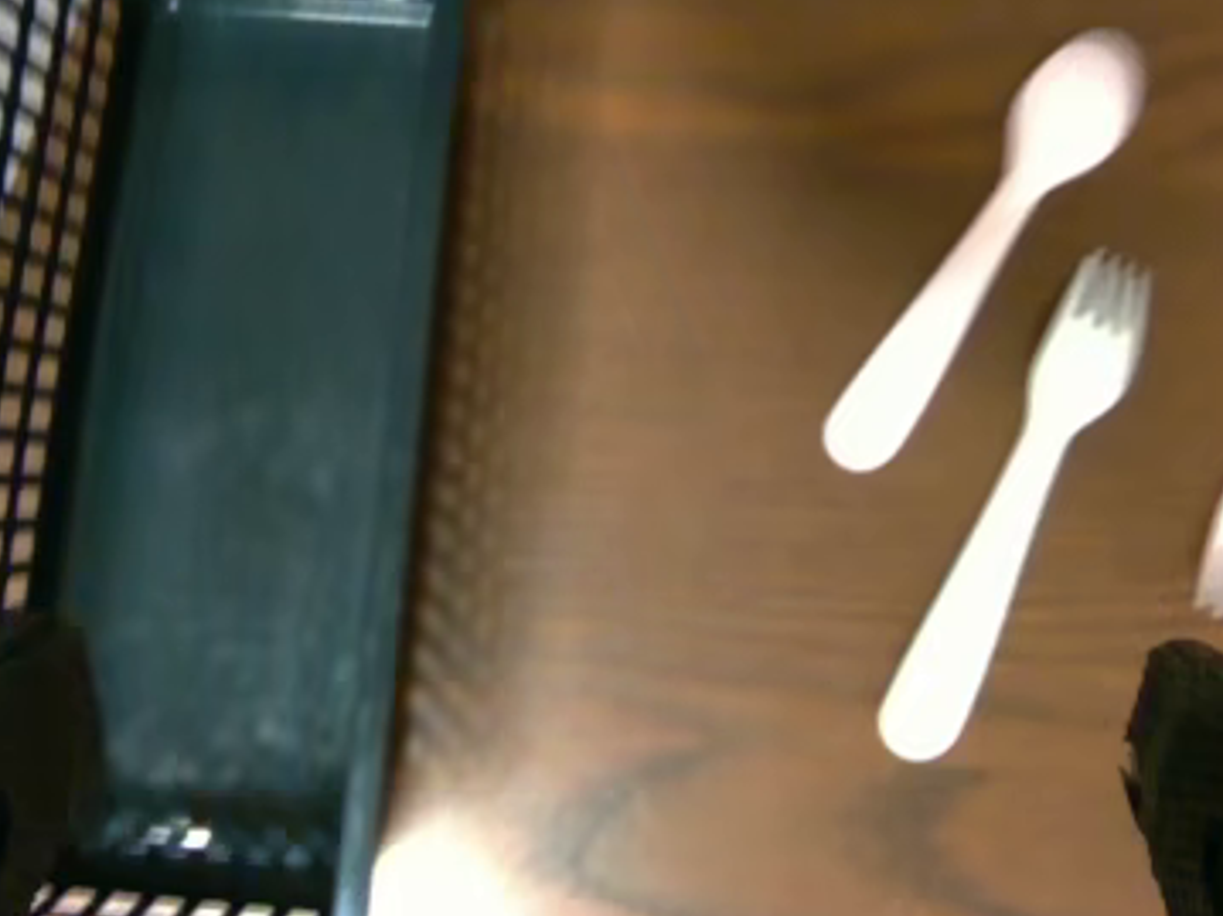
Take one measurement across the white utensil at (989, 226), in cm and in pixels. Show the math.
Actual span ≈ 16.5 cm
Edges: (829, 449), (1126, 38)
Span in the image = √((1126 - 829)² + (449 - 38)²) = 507 px
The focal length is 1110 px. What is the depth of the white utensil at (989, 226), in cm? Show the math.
Distance from the camera = focal length × actual span / span in the image = 1110 × 16.5 / 507 = 36.1 cm
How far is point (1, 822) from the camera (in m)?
0.084
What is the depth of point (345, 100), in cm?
35.1
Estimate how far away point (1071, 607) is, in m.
0.326
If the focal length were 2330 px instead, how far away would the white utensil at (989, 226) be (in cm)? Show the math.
Distance from the camera = focal length × actual span / span in the image = 2330 × 16.5 / 507 = 75.8 cm
